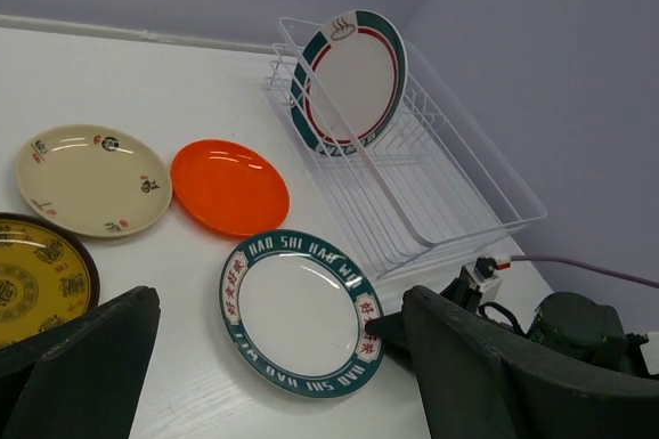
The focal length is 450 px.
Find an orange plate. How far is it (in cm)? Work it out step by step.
Location: (227, 185)
Edge pixels: (173, 160), (285, 216)
Apparent size = √((285 - 173)² + (216 - 160)²) = 125 px
Physical size ≈ 15.1 cm
Depth = focal length × physical size / apparent size = 450 × 15.1 / 125 = 54.4 cm
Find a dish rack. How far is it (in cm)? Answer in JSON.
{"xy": [429, 194], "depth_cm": 76.4}
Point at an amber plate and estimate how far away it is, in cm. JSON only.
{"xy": [11, 276], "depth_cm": 38.0}
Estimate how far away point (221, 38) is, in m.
0.767
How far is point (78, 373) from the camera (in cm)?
9.5
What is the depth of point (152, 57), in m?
0.645
